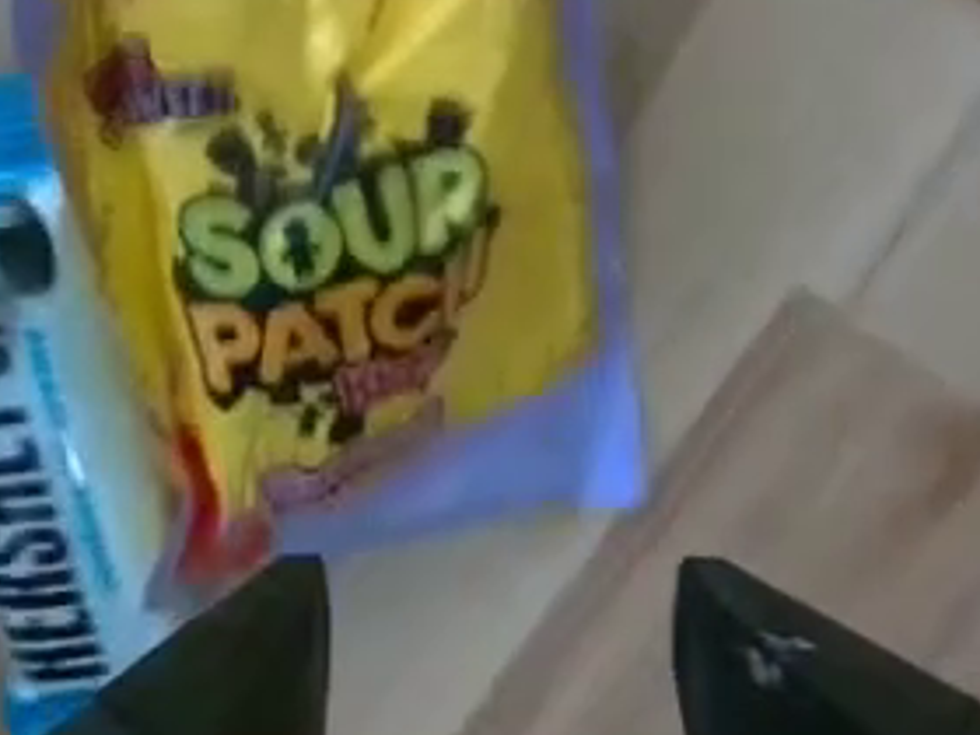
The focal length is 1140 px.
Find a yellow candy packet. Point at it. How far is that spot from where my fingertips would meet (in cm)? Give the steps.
Where the fingertips would meet: pixel (515, 617), depth ≈ 11.0 cm
Yellow candy packet: pixel (313, 127), depth ≈ 11.5 cm
Ahead = object depth - fingertip depth = 11.5 - 11.0 = 0.5 cm
Right of the fingertips ≈ -2.0 cm
Down from the fingertips ≈ -4.9 cm
Total distance = √(ahead² + right² + down²) = √(0.5² + (-2.0)² + (-4.9)²) = 5.3 cm
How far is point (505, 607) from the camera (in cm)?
16.9
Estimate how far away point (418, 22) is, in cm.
11.9
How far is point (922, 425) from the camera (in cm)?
16.1
